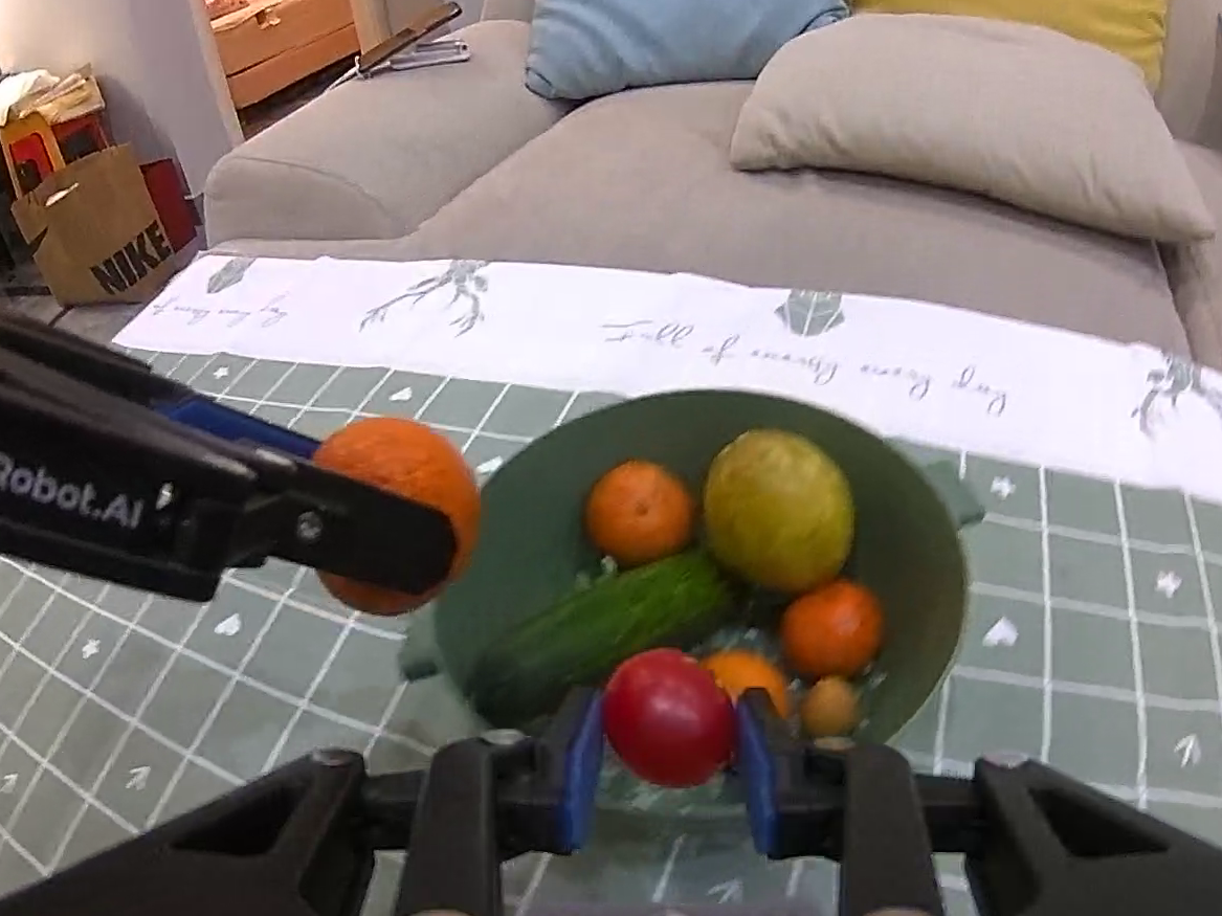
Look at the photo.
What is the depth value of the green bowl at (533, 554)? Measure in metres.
That's 0.34m.
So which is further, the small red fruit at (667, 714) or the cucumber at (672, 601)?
Probably the cucumber.
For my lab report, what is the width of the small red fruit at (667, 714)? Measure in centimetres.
My estimate is 2cm.
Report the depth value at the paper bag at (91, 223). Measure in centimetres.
145cm.
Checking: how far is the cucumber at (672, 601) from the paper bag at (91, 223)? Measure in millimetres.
I get 1996mm.
